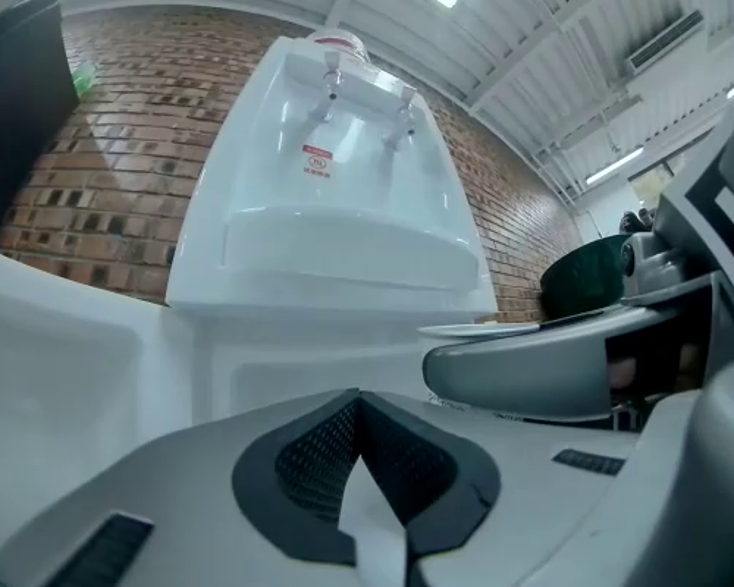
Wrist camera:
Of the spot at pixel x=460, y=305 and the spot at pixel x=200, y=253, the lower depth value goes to the spot at pixel x=200, y=253.
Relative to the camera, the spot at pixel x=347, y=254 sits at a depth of 15 cm.
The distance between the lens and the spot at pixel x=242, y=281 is 13 cm.
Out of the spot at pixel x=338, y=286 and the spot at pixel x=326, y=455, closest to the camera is the spot at pixel x=326, y=455.
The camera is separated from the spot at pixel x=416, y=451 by 7 cm.
